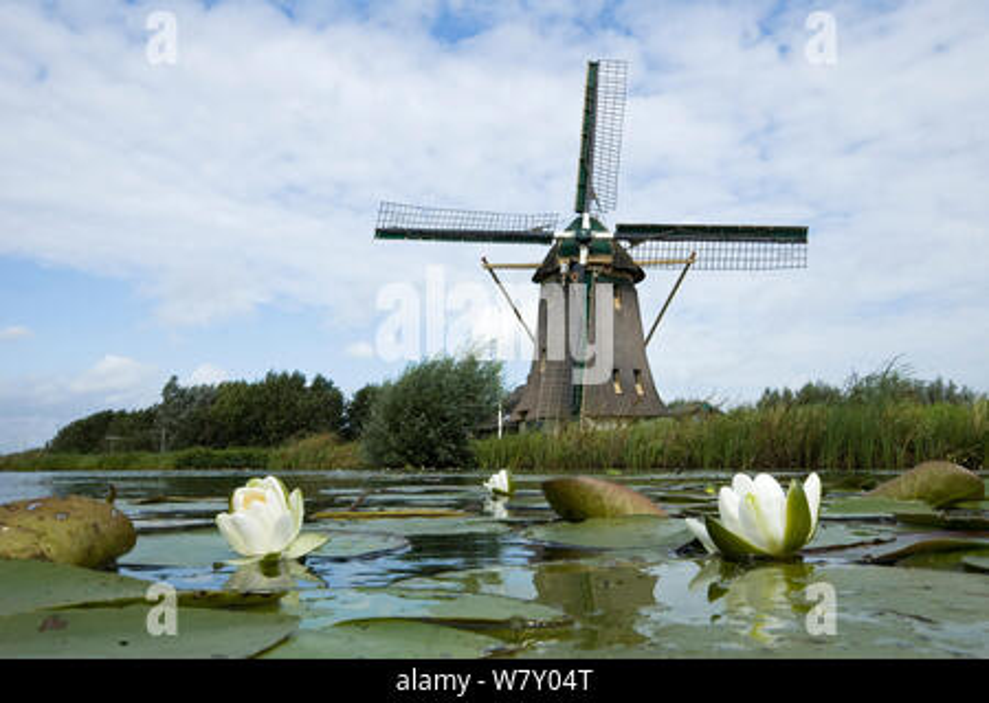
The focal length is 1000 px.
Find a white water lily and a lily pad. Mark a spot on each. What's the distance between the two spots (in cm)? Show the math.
White water lily: pixel (761, 517), depth ≈ 99.9 cm
Lily pad: pixel (431, 609), depth ≈ 80.2 cm
Difference across the image ≈ 31.8 cm
Depth difference = 99.9 - 80.2 = 19.7 cm
Total distance = √(difference across the image² + depth difference²) = √(31.8² + 19.7²) = 37.4 cm
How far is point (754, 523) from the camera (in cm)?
100.2
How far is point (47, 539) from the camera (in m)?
0.987
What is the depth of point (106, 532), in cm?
104.3
